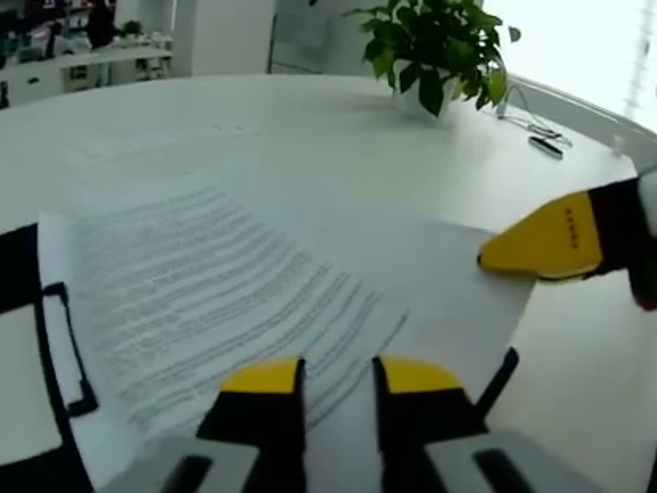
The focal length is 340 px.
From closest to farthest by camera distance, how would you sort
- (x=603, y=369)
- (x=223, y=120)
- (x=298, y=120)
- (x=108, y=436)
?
1. (x=108, y=436)
2. (x=603, y=369)
3. (x=223, y=120)
4. (x=298, y=120)

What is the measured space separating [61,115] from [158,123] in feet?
0.907

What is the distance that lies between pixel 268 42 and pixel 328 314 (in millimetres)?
3077

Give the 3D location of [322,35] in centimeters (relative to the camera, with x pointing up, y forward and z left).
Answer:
(199.8, 274.1, 7.7)

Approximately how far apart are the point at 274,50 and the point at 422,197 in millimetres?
3607

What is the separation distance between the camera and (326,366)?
0.158m

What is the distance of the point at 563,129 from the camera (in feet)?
4.078

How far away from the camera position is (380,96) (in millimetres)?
904

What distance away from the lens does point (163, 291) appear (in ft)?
0.599

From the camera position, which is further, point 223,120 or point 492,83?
point 492,83

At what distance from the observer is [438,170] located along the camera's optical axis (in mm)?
433

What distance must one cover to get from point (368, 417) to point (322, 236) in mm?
148

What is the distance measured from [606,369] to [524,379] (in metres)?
0.082

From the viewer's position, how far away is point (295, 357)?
0.161 metres

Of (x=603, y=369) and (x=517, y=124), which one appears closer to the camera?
(x=603, y=369)

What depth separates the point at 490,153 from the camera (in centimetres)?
56.5

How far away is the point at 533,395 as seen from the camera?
15.9 cm

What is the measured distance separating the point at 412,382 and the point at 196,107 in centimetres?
62.2

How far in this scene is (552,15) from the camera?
1417 mm

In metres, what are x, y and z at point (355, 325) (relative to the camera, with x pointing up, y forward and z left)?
(-0.044, 0.181, -0.015)

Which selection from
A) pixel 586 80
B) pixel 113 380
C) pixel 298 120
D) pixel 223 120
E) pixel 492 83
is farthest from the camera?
pixel 586 80

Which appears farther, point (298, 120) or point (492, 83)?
point (492, 83)

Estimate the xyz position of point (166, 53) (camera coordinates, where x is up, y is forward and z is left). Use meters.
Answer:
(1.320, 1.873, 1.173)
